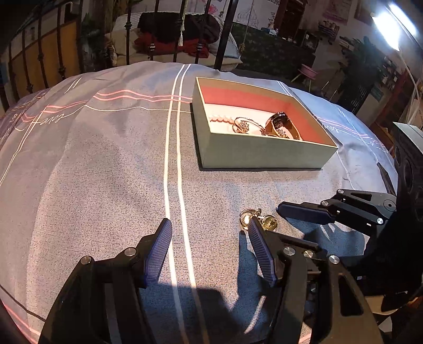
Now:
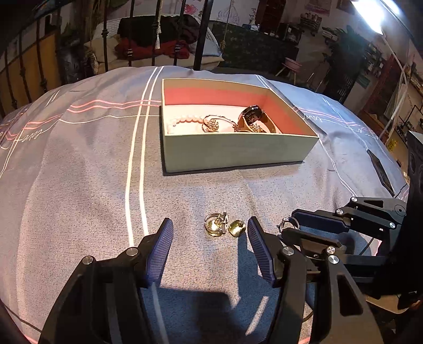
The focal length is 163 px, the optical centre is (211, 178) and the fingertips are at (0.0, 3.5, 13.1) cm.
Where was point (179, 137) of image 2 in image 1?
[218, 135]
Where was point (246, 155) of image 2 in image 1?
[273, 158]
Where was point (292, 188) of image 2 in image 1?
[312, 192]
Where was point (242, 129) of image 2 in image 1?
[270, 133]
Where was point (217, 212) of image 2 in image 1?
[251, 208]
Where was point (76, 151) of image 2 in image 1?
[107, 138]
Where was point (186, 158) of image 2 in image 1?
[224, 156]
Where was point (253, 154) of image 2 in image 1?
[279, 158]
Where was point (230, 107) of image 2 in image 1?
[257, 111]
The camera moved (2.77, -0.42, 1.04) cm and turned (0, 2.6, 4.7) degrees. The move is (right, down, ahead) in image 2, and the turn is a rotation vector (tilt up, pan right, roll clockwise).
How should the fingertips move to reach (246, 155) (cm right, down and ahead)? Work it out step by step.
Same point in image 1: (273, 158)
Lens distortion: too large to triangulate
Estimated depth ≈ 17.1 cm
Right of the camera = (x − centre x) × depth / focal length = (246 − 211) × 17.1 / 163 = 3.7 cm
Down from the camera = (y − centre y) × depth / focal length = (155 − 178) × 17.1 / 163 = -2.4 cm
Offset = (right, down, depth) − fingertips = (3.7, -2.4, 17.1) − (0.0, 3.5, 13.1) = (3.7, -5.9, 4.0) cm
Between the fingers? no
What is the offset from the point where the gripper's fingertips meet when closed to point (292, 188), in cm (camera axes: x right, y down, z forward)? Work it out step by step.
Same point in image 1: (312, 192)
Lens distortion: too large to triangulate
Estimated depth ≈ 17.6 cm
Right of the camera ≈ 9.6 cm
Down from the camera ≈ 1.2 cm
Offset = (right, down, depth) − fingertips = (9.6, 1.2, 17.6) − (0.0, 3.5, 13.1) = (9.6, -2.3, 4.5) cm
Between the fingers? no
